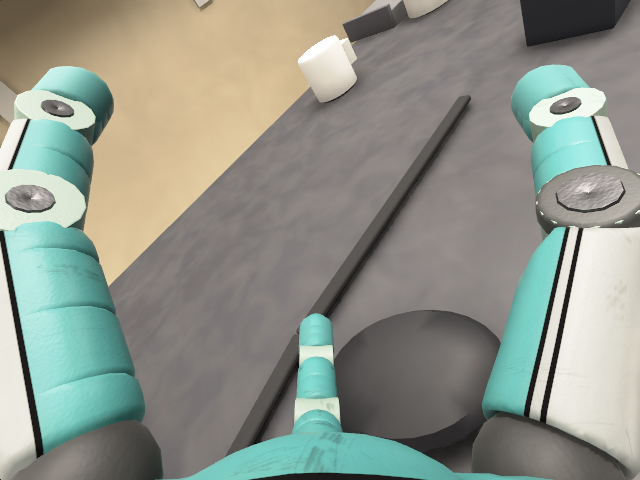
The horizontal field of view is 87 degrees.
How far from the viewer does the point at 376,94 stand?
1.953 feet

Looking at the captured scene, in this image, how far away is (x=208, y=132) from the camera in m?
1.861

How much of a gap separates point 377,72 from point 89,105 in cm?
66.4

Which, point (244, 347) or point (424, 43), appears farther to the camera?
point (424, 43)

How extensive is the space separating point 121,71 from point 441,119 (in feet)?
5.482

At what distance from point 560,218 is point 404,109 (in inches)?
19.10

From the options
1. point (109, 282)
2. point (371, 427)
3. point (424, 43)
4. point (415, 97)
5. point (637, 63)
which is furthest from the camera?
point (109, 282)

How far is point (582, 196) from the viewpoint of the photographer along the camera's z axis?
66 mm

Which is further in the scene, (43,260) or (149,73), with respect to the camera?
(149,73)

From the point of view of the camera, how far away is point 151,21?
62.89 inches

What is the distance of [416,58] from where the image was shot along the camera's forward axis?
24.02 inches

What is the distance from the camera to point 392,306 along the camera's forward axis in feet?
0.933

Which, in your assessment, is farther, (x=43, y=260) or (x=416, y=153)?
(x=416, y=153)

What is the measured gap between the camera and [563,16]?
397 mm

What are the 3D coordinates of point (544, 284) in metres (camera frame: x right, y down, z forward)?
(0.039, 0.008, 0.059)

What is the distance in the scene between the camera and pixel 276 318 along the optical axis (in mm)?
347

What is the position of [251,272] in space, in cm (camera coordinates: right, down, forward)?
(-8.6, 4.1, 42.6)

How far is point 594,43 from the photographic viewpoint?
37.8 centimetres

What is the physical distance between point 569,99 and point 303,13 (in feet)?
7.907

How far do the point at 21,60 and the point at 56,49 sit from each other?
0.134 meters

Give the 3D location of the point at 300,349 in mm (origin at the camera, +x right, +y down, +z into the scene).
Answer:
(-9, 53, 165)

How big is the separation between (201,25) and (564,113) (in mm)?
2072

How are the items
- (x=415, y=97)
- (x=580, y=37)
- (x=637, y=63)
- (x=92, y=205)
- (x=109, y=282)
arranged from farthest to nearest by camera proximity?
(x=109, y=282), (x=92, y=205), (x=415, y=97), (x=580, y=37), (x=637, y=63)
